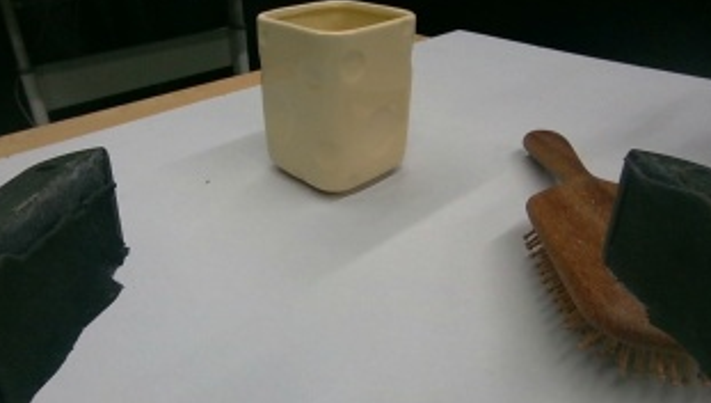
sensor-to-point (21, 335) distance ... 6.3 centimetres
sensor-to-point (387, 399) distance ... 20.7 centimetres
sensor-to-point (565, 111) distance ... 47.3 centimetres
sensor-to-point (142, 83) distance ... 176.5 centimetres
sensor-to-point (577, 264) distance ... 21.7 centimetres
sensor-to-point (485, 78) distance ... 55.0 centimetres
distance camera to point (232, 21) ... 181.8 centimetres
line length point (565, 111) to point (232, 21) ... 160.9 centimetres
